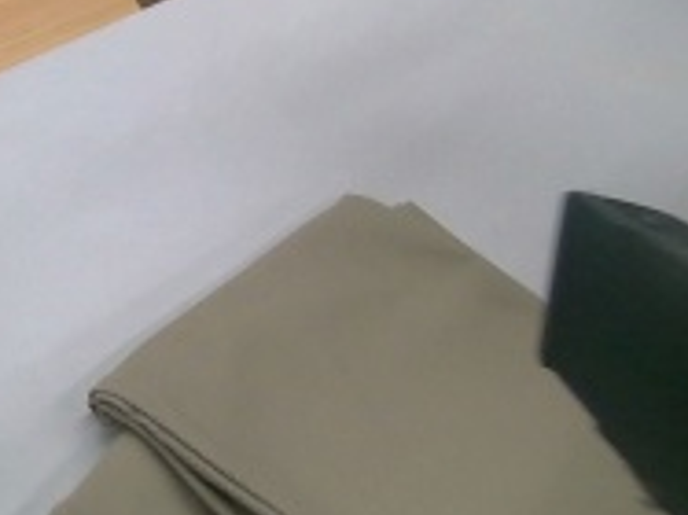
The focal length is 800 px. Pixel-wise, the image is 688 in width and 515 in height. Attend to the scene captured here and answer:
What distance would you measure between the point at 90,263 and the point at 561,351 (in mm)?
176

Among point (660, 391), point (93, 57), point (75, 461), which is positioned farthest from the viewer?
point (93, 57)

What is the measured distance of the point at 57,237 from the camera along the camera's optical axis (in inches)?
10.08

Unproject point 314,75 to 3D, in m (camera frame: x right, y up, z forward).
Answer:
(-0.014, 0.080, 0.352)

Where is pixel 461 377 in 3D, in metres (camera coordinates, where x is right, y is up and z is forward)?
(0.035, -0.037, 0.264)

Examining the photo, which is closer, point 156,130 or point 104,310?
point 104,310

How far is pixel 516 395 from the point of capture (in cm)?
26.6

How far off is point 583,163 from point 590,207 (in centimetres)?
26.2

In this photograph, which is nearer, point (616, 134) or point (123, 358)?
point (123, 358)

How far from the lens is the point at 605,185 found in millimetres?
351

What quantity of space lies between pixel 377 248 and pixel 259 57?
117 millimetres

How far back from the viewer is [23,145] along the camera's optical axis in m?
0.279

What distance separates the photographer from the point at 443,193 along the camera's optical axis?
323mm

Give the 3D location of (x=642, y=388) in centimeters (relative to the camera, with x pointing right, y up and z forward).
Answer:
(3.2, -1.4, 9.8)

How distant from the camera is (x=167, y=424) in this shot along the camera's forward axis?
21.8cm

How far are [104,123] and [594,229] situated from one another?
23.5 centimetres

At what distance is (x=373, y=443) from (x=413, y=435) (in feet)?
0.043

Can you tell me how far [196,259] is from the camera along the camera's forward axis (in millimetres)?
268

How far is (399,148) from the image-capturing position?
0.334 m

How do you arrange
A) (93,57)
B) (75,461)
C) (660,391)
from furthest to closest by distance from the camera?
(93,57) > (75,461) > (660,391)

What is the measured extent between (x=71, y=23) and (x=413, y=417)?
0.251m

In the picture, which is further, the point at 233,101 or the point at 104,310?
the point at 233,101

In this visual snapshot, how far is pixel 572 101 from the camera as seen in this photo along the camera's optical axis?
387mm
